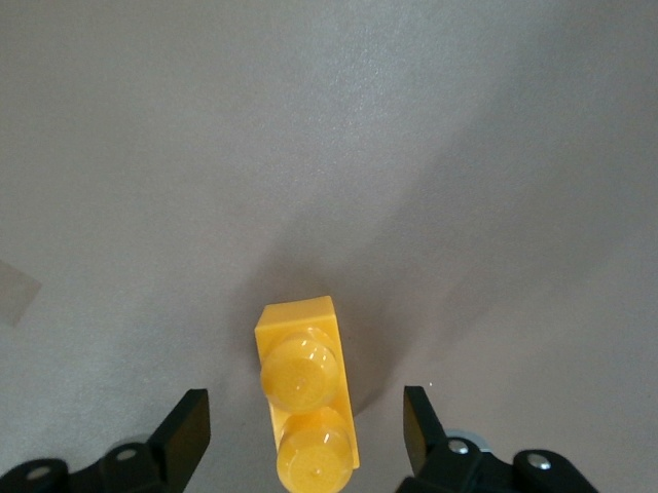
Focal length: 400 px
(1) The surface at 280,232 is how far from the camera?
Solution: 18.2cm
(2) How far are the surface at 78,259 and the surface at 243,428 from each other?
Solution: 10.8cm
(3) What is the distance between the camera and the surface at 243,428?
Solution: 18.8cm
(4) What depth would a depth sensor at the camera report for the surface at 544,278?
Solution: 19.2cm
(5) How far back from the lens is the surface at 451,275?
Solution: 18.9cm
(6) If I'm looking through this camera, how far away is the surface at 98,72?
Solution: 17.1cm
(7) Please determine how far apart the surface at 451,275 and the surface at 280,232 are.
Solution: 8.3cm
